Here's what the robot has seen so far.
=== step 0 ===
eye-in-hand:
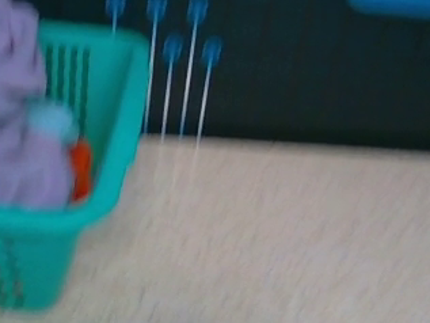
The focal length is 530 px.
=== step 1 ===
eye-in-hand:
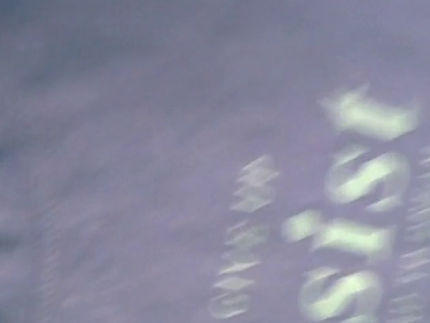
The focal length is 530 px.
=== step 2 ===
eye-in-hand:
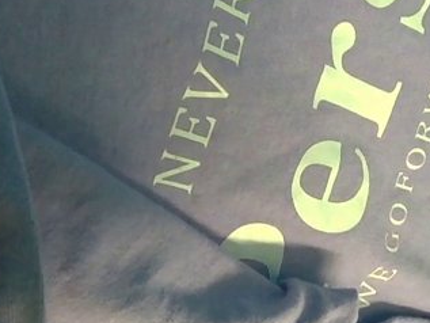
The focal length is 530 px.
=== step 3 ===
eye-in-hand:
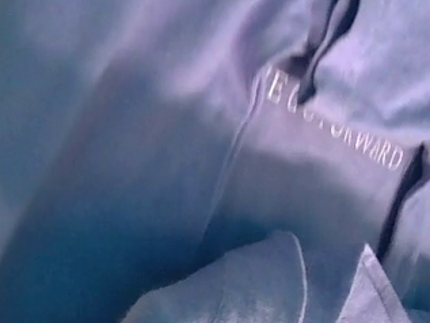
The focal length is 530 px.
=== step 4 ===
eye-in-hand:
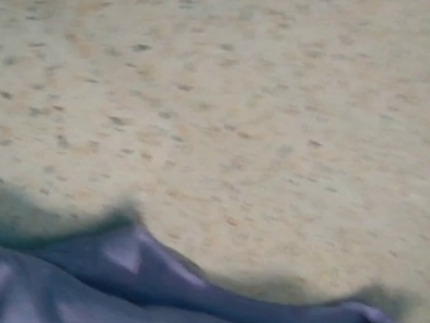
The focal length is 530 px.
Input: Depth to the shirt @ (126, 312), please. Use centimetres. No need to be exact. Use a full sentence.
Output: The estimated depth of the shirt @ (126, 312) from the camera is 18 cm.
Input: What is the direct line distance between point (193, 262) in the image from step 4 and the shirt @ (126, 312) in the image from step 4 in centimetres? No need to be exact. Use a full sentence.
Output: Point (193, 262) in the image from step 4 and the shirt @ (126, 312) in the image from step 4 sit about 5 cm from each other.
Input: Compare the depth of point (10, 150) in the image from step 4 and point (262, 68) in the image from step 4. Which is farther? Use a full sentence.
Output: Of point (10, 150) in the image from step 4 and point (262, 68) in the image from step 4, the more remote from the camera is point (262, 68) in the image from step 4.
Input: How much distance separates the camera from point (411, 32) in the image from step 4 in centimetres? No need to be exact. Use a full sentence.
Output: Point (411, 32) in the image from step 4 lies at roughly 27 cm from the camera.
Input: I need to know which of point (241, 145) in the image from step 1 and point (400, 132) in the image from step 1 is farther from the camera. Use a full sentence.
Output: Given point (241, 145) in the image from step 1 and point (400, 132) in the image from step 1, the farther one from the lens is point (400, 132) in the image from step 1.
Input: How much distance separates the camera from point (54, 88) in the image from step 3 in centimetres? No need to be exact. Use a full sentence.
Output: Looking through the camera, point (54, 88) in the image from step 3 is about 13 cm away.
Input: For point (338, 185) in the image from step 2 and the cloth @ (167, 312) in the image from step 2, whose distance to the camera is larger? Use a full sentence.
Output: Between point (338, 185) in the image from step 2 and the cloth @ (167, 312) in the image from step 2, the object deeper in the scene is point (338, 185) in the image from step 2.
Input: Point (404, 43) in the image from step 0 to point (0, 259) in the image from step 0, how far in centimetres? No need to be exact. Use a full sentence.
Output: Between point (404, 43) in the image from step 0 and point (0, 259) in the image from step 0, the distance is 42 cm.
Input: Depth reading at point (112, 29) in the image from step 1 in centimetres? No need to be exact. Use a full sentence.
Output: Point (112, 29) in the image from step 1 sits 18 cm from the camera.
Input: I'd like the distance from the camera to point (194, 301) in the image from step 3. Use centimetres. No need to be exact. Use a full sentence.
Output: Along the camera's viewing axis, point (194, 301) in the image from step 3 is 12 cm out.
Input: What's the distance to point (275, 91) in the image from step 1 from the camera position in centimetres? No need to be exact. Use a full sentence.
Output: The distance from the camera to point (275, 91) in the image from step 1 is 21 cm.
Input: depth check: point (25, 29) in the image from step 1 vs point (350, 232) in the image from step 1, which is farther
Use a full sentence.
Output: For point (25, 29) in the image from step 1 versus point (350, 232) in the image from step 1, the deeper object is point (350, 232) in the image from step 1.
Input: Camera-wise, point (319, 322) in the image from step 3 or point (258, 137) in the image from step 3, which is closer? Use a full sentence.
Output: In the comparison between point (319, 322) in the image from step 3 and point (258, 137) in the image from step 3, the closer to the camera is point (319, 322) in the image from step 3.
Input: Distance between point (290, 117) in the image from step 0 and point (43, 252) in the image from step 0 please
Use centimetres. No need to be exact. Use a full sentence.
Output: Between point (290, 117) in the image from step 0 and point (43, 252) in the image from step 0, the distance is 34 cm.
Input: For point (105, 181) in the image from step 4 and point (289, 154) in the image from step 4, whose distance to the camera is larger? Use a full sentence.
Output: Out of point (105, 181) in the image from step 4 and point (289, 154) in the image from step 4, the one further from the camera is point (289, 154) in the image from step 4.
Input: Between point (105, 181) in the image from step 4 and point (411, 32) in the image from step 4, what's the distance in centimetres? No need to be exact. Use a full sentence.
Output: The distance from point (105, 181) in the image from step 4 to point (411, 32) in the image from step 4 is 17 cm.
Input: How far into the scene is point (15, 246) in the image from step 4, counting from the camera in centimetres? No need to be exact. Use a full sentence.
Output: Judging by eye, point (15, 246) in the image from step 4 is 17 cm from the camera.
